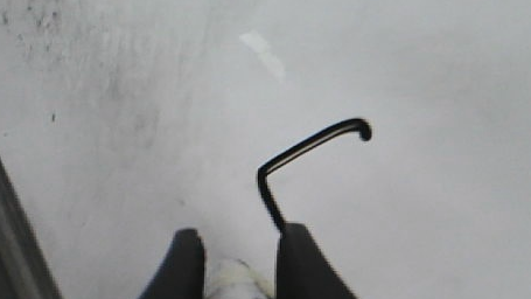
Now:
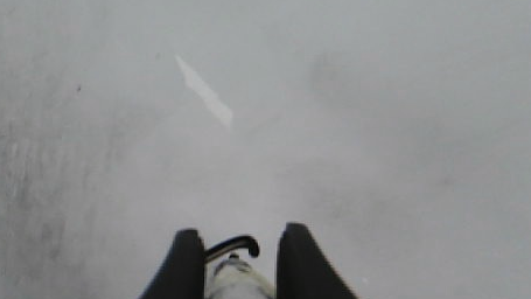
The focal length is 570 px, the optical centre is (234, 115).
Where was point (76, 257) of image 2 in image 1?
[171, 148]
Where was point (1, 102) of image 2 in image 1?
out of view
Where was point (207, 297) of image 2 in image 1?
on the gripper
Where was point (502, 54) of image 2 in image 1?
out of view
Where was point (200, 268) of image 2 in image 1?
on the gripper
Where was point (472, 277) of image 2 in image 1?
out of view
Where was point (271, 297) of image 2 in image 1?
on the gripper
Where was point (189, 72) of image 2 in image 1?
out of view
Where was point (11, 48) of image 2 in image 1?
out of view
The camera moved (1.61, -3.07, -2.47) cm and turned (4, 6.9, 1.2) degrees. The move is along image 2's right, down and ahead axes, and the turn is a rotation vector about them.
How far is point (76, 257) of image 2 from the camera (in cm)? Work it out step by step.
Same point in image 1: (171, 148)
Lens distortion: small
With the camera's turn undone = (171, 148) rotated by (-4, -6.9, -1.2) degrees = (101, 191)
Shift in y = 191 − 257 = -66 px
Pixels from centre = 191 − 115 = 76 px
Depth = (focal length × move down − pixels from centre × move ahead) / shift = (570 × (-3.07) − 76 × (-2.47)) / (-66) = (-1749.9 − (-187.72)) / (-66) = -1562.18 / (-66) = 23.7 cm
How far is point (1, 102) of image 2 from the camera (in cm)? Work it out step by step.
Same point in image 1: out of view, so can't triangulate
Depth ≈ 27.8 cm
